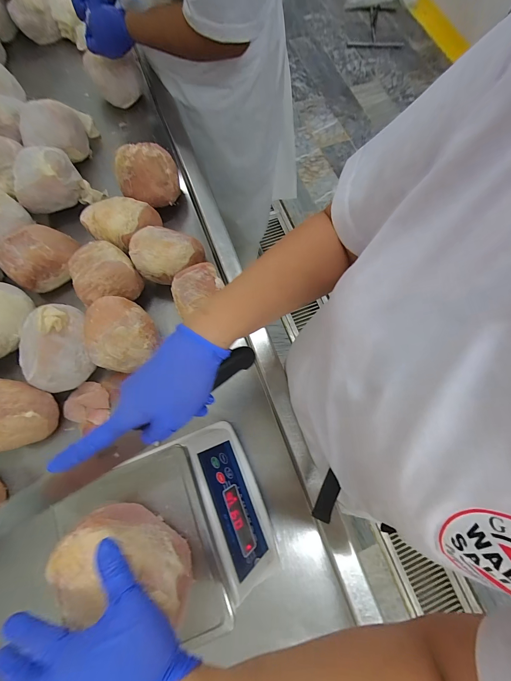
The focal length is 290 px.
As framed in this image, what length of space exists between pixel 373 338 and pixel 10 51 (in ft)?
4.591

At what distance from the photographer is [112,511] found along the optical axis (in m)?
0.302

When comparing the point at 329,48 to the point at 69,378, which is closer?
the point at 69,378

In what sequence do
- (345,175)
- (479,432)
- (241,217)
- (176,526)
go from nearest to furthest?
1. (479,432)
2. (345,175)
3. (176,526)
4. (241,217)

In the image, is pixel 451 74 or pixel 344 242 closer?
pixel 451 74

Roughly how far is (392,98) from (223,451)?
2.261 meters

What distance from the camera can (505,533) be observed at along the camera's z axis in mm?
164

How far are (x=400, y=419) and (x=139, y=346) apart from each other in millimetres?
428

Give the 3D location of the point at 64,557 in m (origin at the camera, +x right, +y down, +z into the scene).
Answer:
(-0.174, 0.198, 0.262)

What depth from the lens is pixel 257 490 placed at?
0.458 m

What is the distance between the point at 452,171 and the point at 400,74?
243.5cm

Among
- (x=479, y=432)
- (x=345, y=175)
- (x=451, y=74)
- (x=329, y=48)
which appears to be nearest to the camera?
(x=479, y=432)

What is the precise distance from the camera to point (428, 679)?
0.733 ft

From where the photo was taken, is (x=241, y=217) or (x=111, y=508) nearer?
(x=111, y=508)

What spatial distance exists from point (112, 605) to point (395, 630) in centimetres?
24.4

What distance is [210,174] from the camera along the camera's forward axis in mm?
849

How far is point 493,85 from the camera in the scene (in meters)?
0.160

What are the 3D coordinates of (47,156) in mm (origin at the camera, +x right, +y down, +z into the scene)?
(-422, -374, 585)

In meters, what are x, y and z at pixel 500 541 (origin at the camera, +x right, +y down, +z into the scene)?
(0.140, 0.115, 0.165)

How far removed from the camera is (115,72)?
0.692 meters

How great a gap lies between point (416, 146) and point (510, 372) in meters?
0.183

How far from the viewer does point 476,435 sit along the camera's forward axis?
166 millimetres

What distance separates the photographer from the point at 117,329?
472 millimetres
